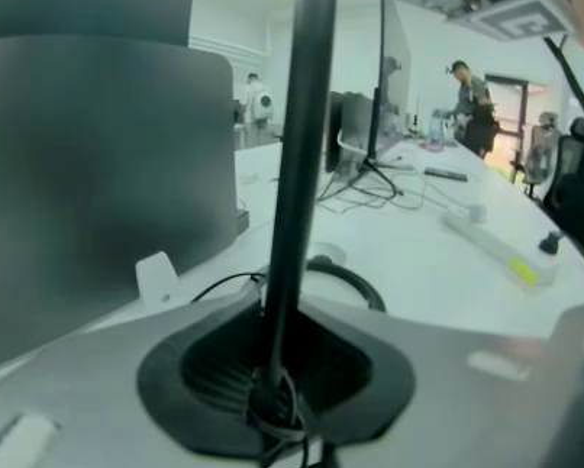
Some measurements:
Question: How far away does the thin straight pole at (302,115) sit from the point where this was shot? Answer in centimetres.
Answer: Roughly 6.4 cm

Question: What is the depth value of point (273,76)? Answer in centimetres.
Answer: Roughly 392.6 cm

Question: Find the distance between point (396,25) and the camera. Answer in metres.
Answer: Roughly 0.351 m

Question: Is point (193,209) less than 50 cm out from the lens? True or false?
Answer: True

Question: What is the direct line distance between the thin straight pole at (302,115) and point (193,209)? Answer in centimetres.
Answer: Roughly 19.0 cm

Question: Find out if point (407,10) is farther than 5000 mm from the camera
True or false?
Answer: False

